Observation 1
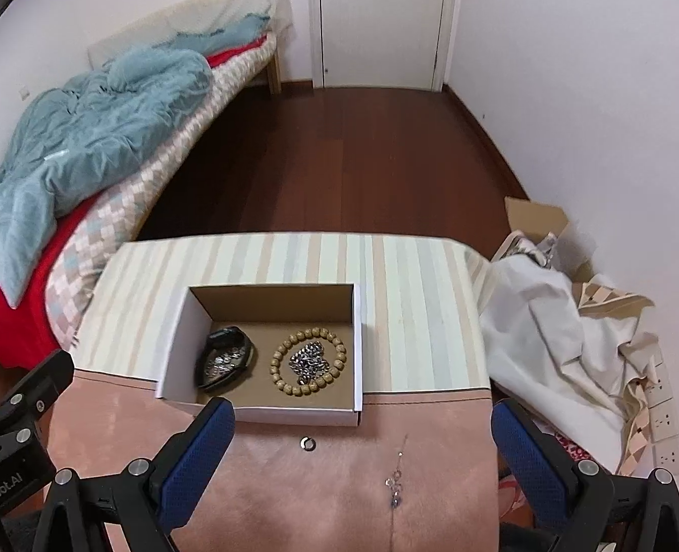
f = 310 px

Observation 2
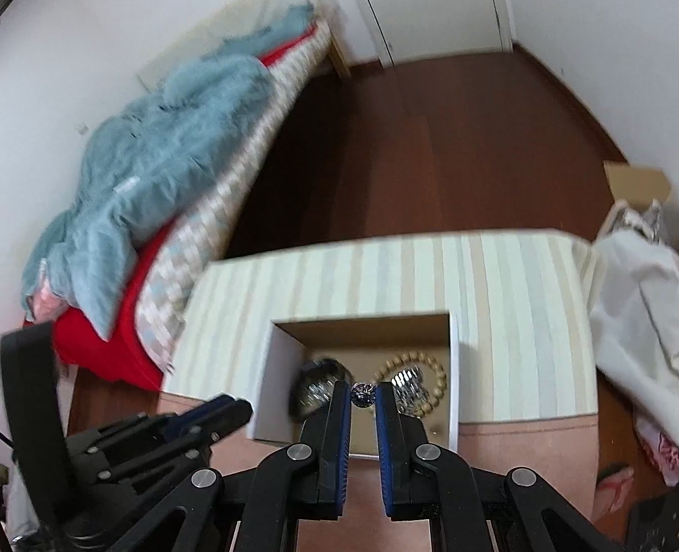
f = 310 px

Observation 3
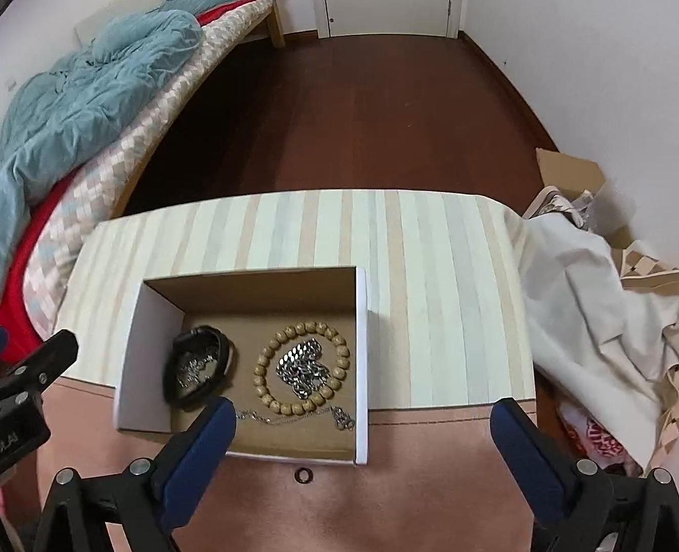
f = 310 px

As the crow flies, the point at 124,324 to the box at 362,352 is 275 mm.
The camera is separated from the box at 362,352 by 169 mm.
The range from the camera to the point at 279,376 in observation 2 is 302 mm.
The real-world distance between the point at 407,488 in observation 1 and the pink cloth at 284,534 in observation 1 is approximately 126 mm.
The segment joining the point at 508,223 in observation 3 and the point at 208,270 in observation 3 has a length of 332 mm.
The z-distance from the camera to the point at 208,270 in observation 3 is 297 mm.
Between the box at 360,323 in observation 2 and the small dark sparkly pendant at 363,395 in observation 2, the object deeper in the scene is the box.
